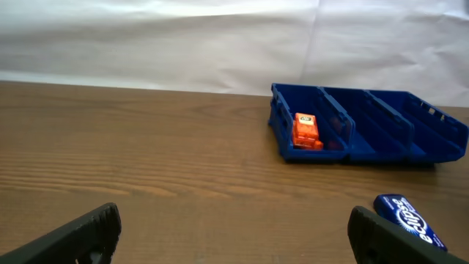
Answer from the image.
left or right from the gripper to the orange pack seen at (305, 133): right
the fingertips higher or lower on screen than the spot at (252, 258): higher
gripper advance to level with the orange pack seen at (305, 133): 0.297 metres
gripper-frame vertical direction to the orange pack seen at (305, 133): down
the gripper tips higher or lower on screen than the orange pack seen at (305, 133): lower
